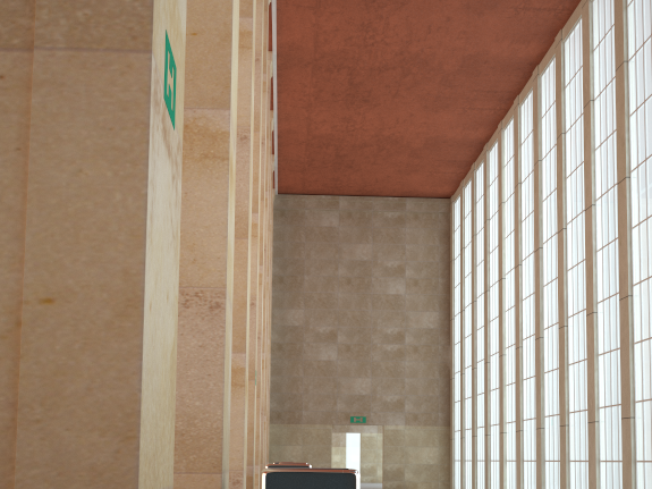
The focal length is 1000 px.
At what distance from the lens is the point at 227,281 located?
11.4m

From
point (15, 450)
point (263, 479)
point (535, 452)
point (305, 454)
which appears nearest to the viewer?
point (15, 450)

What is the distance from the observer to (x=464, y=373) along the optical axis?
54521mm

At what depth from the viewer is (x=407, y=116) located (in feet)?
154

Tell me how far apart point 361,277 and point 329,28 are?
24.0 metres

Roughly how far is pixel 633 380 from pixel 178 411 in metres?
20.3

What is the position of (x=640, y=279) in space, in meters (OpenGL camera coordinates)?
(8.87, -1.00, -28.30)

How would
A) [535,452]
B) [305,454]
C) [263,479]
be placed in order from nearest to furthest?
[263,479]
[535,452]
[305,454]

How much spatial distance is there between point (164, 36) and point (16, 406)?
2061 mm

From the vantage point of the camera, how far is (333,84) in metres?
43.2

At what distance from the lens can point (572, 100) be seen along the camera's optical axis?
36.2 meters

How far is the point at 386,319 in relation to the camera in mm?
59166

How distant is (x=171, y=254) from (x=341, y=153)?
154ft

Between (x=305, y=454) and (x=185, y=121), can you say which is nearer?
(x=185, y=121)

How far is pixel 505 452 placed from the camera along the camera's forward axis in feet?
144

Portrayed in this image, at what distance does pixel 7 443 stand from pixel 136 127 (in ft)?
5.12

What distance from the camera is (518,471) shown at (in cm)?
4095

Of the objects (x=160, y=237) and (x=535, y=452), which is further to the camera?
(x=535, y=452)

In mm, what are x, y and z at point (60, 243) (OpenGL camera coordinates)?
(-1213, 2, -4629)

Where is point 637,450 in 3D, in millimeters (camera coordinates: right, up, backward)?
(8810, -5809, -27798)

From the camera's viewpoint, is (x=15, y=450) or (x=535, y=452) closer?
(x=15, y=450)

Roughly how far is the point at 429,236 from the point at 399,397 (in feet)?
32.2

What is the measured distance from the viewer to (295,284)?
5936 cm
